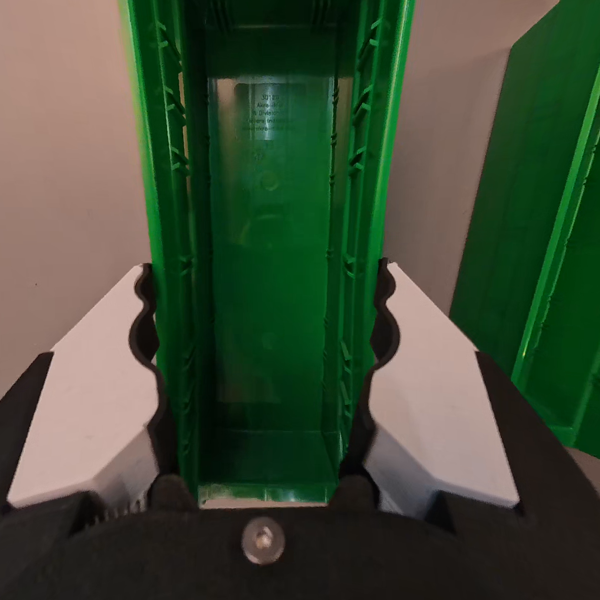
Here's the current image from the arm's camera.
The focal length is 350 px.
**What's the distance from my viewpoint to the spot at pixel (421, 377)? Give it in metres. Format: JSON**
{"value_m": 0.083}

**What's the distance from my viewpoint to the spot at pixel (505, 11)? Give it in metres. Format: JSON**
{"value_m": 0.261}

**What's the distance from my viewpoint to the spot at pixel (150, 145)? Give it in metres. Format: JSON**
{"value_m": 0.119}

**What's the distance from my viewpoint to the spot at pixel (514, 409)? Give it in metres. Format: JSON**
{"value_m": 0.078}

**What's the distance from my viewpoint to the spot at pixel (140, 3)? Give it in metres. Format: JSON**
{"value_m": 0.116}

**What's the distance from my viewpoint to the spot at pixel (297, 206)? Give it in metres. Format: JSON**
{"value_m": 0.208}

